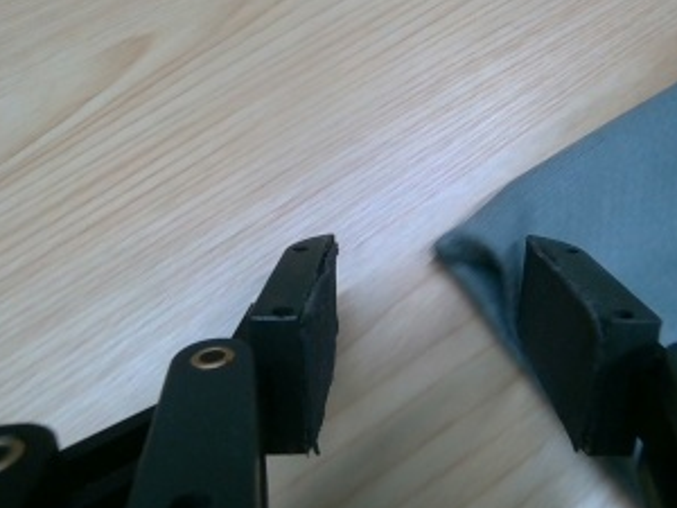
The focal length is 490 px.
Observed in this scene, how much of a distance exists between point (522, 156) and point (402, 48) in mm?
49

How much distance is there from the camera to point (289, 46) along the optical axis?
146 mm

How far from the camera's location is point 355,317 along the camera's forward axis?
0.11 meters

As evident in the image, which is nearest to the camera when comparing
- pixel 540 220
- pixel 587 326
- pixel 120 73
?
pixel 587 326

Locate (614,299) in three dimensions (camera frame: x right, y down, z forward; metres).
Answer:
(0.041, 0.007, 0.070)

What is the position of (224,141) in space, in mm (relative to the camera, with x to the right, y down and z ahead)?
(-30, -30, 134)

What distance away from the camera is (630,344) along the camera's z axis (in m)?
0.07

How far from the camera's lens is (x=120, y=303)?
0.388 feet

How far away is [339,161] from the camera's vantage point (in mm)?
129

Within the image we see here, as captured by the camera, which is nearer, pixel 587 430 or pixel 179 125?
pixel 587 430

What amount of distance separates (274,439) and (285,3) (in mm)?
131

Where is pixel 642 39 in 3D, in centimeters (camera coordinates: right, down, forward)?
(9.2, -6.5, 14.0)

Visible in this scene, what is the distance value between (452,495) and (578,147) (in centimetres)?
8.0

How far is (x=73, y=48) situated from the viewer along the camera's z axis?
0.494 feet

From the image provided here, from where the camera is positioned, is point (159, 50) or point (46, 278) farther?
point (159, 50)

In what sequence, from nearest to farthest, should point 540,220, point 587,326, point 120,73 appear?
point 587,326, point 540,220, point 120,73

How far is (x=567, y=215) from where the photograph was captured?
0.325 ft

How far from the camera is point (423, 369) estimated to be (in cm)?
10.7

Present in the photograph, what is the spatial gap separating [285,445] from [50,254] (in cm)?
8.3

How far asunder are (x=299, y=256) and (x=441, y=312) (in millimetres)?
40

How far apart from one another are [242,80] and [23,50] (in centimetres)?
6.6

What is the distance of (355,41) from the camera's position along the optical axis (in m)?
0.15

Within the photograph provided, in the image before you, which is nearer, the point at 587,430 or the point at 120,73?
the point at 587,430
